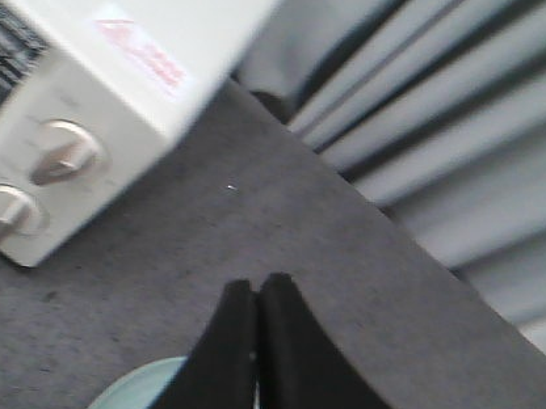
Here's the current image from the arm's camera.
Quick one: the surface at x=475, y=147 or the surface at x=117, y=304, which is farther out from the camera? Answer: surface at x=475, y=147
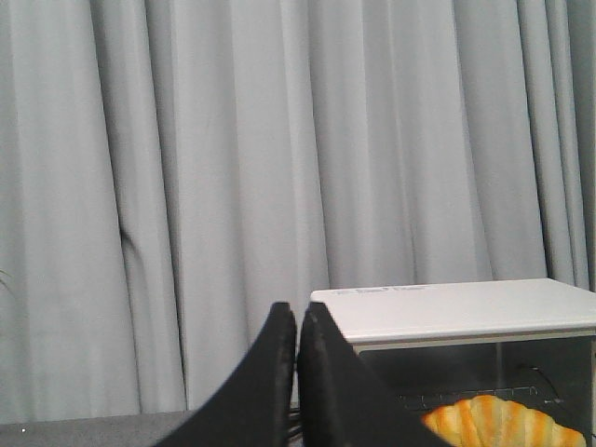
Quick one: the bread at x=503, y=424 or the surface at x=440, y=46, which is farther out from the camera? Answer: surface at x=440, y=46
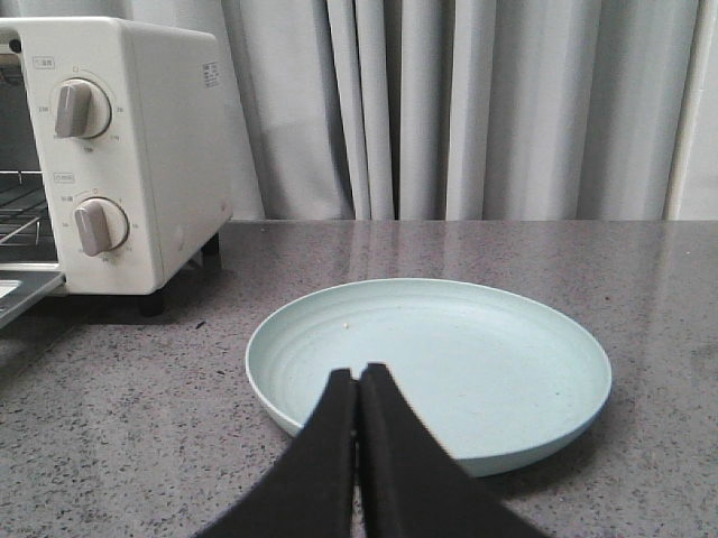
Quick one: the surface at x=495, y=404 or the surface at x=226, y=278, which is farther out from the camera? Answer: surface at x=226, y=278
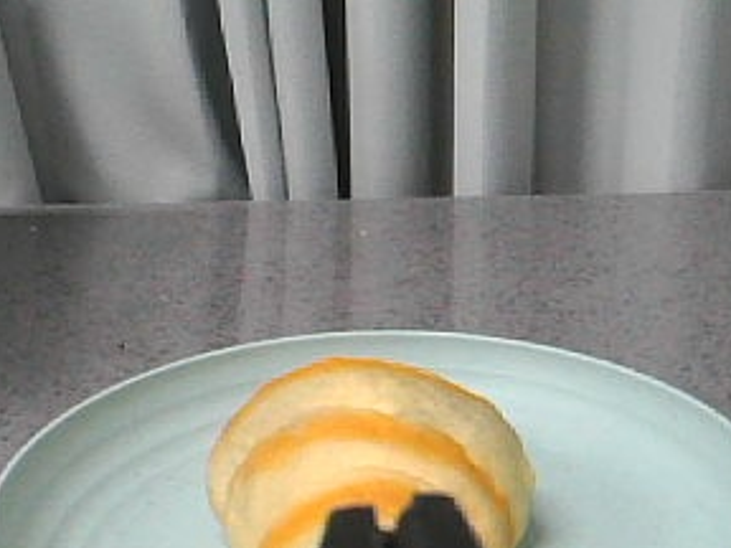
Quick one: the golden bread at x=369, y=435 or the surface at x=706, y=282, which is farther out from the camera? Answer: surface at x=706, y=282
